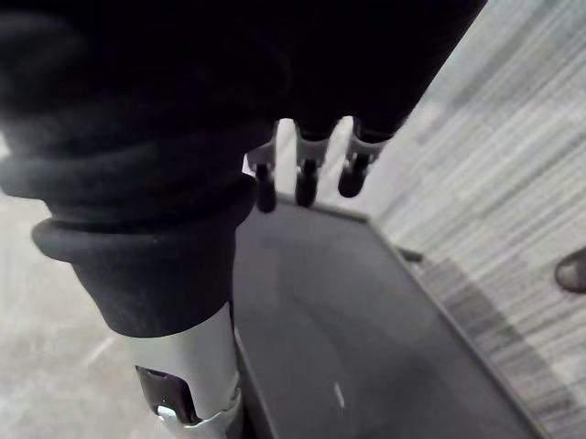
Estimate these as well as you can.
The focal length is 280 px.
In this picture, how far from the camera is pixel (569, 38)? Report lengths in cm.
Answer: About 44.5 cm from the camera.
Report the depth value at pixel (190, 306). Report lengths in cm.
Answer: Estimated at 6.9 cm.
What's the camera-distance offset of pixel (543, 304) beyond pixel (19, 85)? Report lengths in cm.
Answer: Depth difference is 41.5 cm.
